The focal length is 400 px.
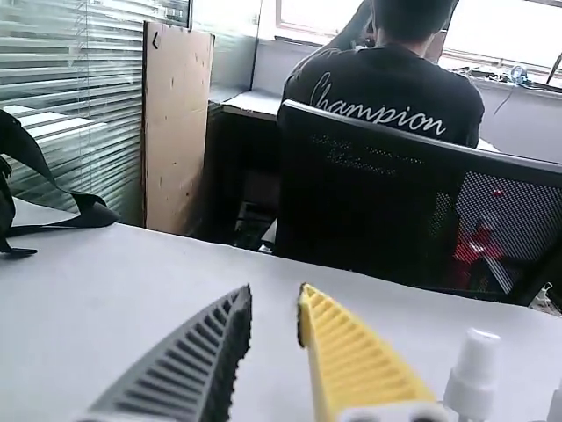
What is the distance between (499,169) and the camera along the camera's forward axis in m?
0.569

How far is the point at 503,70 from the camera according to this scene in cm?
207.0

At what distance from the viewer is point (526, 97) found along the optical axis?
6.543ft
